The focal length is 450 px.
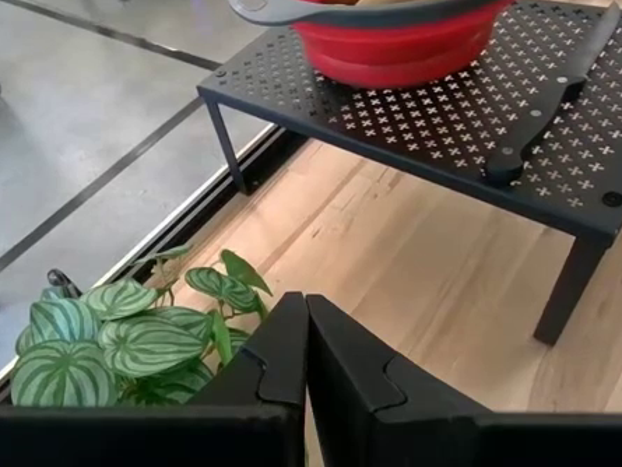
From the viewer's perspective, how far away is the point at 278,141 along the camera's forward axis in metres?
0.517

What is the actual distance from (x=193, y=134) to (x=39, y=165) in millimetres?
779

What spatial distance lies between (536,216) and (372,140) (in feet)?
0.358

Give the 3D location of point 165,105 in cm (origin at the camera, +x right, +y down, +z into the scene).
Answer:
(-72.8, -64.0, 220.6)

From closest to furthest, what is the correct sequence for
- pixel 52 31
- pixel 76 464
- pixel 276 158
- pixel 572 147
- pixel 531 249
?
pixel 76 464 → pixel 572 147 → pixel 531 249 → pixel 276 158 → pixel 52 31

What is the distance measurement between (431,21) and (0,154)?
2.522 meters

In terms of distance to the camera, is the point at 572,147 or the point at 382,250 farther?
the point at 382,250

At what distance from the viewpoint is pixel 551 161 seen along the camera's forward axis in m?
0.282

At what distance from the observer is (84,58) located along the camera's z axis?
2675 mm

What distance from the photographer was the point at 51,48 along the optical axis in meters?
2.827

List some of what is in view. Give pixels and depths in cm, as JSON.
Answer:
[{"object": "black-handled knife", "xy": [551, 84], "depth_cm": 31.5}]

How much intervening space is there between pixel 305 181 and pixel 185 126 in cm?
173.5

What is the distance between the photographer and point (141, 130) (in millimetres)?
2093

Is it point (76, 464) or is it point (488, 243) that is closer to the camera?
point (76, 464)

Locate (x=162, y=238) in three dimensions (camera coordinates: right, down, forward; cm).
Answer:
(-14.8, 0.5, 44.0)

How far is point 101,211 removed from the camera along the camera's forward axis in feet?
5.818

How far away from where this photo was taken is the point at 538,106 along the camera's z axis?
301mm

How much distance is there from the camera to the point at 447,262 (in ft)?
1.331
